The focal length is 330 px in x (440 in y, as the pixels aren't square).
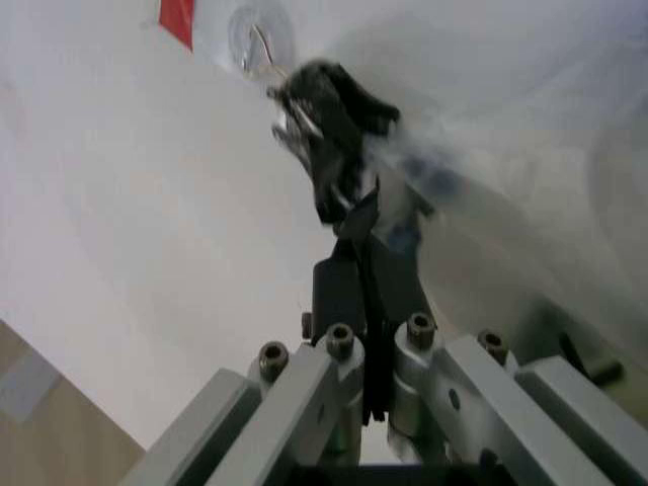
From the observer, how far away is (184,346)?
43.2cm

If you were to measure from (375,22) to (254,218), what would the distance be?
0.15 meters

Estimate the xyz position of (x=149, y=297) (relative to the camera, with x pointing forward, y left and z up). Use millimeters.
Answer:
(414, 216, -50)

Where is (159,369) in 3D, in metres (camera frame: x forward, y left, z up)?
(0.508, 0.249, -0.145)

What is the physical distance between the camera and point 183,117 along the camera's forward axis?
0.25 m

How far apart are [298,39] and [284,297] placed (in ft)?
0.54

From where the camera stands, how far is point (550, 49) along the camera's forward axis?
0.459 ft

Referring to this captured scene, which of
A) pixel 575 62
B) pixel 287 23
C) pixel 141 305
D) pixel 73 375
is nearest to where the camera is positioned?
pixel 575 62

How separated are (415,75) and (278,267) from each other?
16.0 centimetres

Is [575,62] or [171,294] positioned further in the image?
[171,294]

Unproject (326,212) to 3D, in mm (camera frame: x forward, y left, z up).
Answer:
(160, -3, 12)

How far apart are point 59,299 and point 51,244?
12.2cm

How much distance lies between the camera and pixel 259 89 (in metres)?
0.21

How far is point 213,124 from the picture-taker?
24.3 cm

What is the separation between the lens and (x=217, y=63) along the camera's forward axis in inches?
8.59

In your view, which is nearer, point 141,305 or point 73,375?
point 141,305

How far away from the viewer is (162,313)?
41.6 centimetres

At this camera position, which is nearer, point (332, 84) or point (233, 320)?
point (332, 84)

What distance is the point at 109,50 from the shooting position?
0.841 ft

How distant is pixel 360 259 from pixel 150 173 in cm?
25.3

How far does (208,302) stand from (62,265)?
0.30 m

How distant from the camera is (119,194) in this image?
34.0 cm

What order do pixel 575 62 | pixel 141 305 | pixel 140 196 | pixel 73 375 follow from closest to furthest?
pixel 575 62
pixel 140 196
pixel 141 305
pixel 73 375
